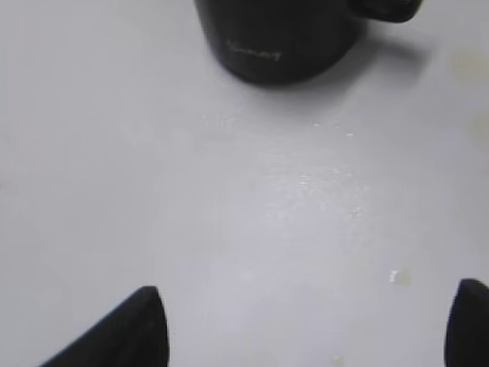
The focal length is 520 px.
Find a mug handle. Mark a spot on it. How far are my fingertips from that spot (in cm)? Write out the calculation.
Where the fingertips would meet: at (308, 326), depth ≈ 12.1 cm
Mug handle: at (367, 2), depth ≈ 24.4 cm
Ahead = object depth − fingertip depth = 24.4 − 12.1 = 12.3 cm
Right of the fingertips ≈ 2.6 cm
Down from the fingertips ≈ -12.5 cm
Distance = √(ahead² + right² + down²) = √(12.3² + 2.6² + (-12.5)²) = 17.7 cm
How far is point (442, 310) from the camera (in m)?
0.236
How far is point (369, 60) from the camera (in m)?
0.273
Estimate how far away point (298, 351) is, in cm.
23.6
